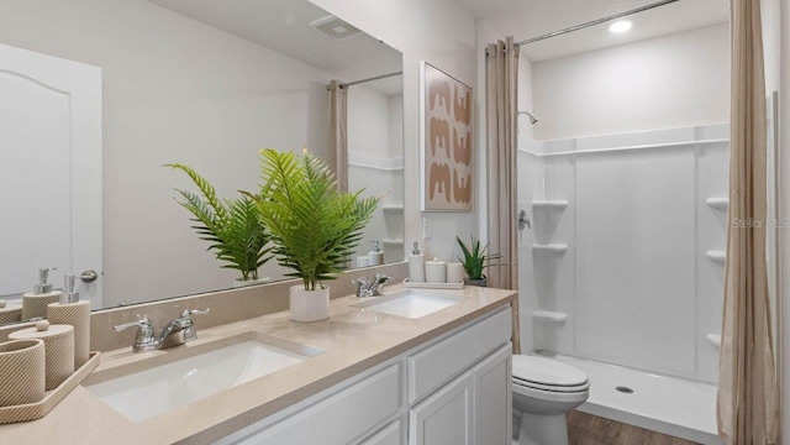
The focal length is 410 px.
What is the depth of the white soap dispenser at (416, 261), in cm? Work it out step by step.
Edge pixels: (415, 241), (417, 282)
Physical span: about 19.9 cm
Span in the image = sqrt((417 - 415)^2 + (282 - 241)^2) = 41 px
Depth = focal length * physical span / span in the image = 410 * 19.9 / 41 = 199.0 cm
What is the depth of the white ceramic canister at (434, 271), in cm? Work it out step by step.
Edge pixels: (435, 260), (435, 283)
Physical span: about 10.8 cm
Span in the image = 283 - 260 = 23 px
Depth = focal length * physical span / span in the image = 410 * 10.8 / 23 = 192.5 cm
